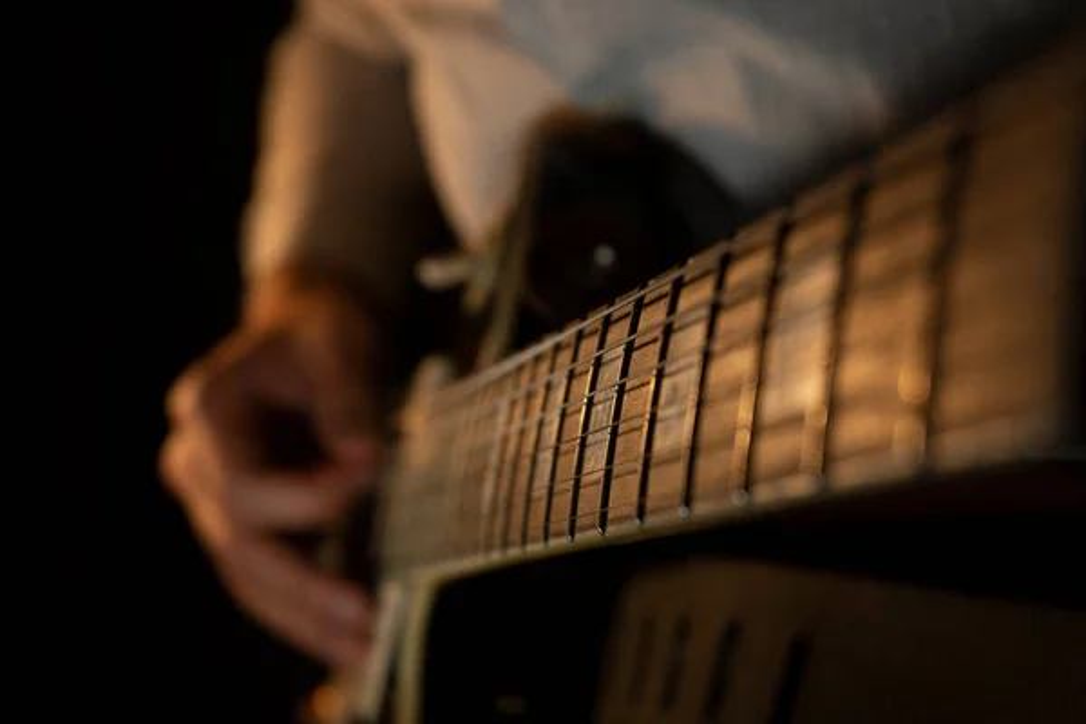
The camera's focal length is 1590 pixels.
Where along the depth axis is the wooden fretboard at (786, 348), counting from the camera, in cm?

45.8 cm.

